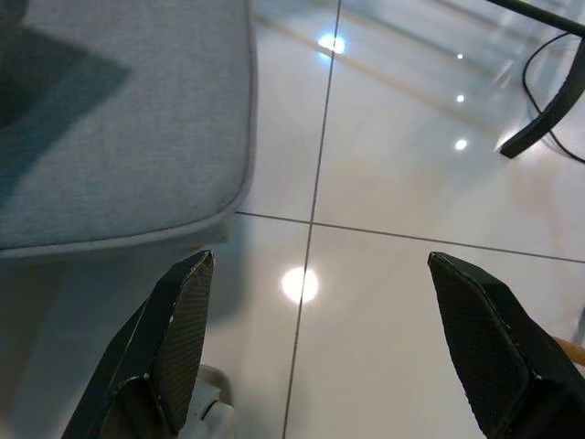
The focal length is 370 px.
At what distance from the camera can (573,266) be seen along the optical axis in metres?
0.59

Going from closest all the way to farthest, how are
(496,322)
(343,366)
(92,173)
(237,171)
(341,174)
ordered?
1. (496,322)
2. (92,173)
3. (237,171)
4. (343,366)
5. (341,174)

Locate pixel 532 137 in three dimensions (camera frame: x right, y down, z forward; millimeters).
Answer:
(412, -131, 629)

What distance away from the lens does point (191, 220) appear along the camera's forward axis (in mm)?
235

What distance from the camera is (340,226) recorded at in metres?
0.59

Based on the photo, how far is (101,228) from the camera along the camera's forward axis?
0.713 ft

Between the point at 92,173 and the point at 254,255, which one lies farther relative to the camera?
the point at 254,255

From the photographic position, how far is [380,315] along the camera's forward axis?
1.784 ft

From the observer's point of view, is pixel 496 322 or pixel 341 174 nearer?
pixel 496 322

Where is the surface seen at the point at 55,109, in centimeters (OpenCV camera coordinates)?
(-14.4, -6.4, 22.4)

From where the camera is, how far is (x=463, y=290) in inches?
3.58

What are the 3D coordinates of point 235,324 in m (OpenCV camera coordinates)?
(-0.081, 0.158, 0.530)

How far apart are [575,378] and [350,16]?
2.713ft

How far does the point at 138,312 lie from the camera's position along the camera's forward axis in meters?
0.08

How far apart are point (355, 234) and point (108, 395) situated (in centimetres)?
54.2

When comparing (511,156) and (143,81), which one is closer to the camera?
(143,81)

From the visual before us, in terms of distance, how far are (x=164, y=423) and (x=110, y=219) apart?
0.17 metres

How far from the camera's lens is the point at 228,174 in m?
0.25

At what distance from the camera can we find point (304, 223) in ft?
1.95

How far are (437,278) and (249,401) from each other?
1.519ft

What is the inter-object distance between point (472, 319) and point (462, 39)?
849 millimetres

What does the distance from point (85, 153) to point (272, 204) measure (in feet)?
1.29

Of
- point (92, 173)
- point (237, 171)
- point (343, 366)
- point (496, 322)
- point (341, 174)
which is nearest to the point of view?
point (496, 322)
